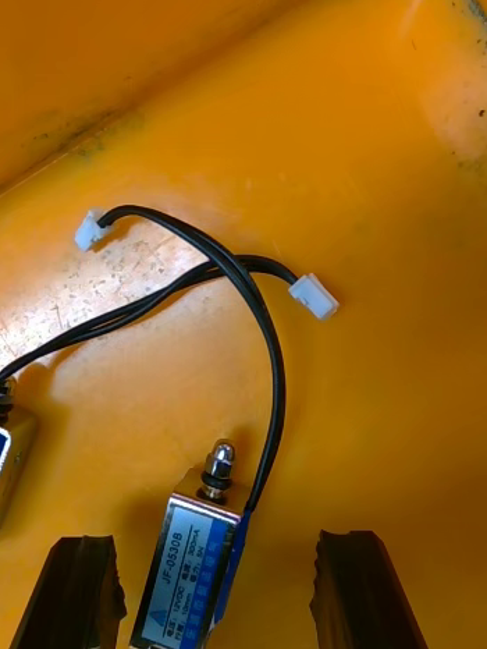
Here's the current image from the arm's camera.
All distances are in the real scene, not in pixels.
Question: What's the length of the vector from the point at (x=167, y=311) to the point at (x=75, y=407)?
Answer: 2.8 centimeters

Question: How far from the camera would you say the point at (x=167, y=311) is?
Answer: 11.1 centimeters

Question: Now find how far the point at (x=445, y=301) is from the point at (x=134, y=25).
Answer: 7.5 centimeters

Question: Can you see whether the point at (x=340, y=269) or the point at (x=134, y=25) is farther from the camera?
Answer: the point at (x=340, y=269)

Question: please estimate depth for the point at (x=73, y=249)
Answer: 11.2 centimeters

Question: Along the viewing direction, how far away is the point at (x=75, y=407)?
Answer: 11.4 centimeters

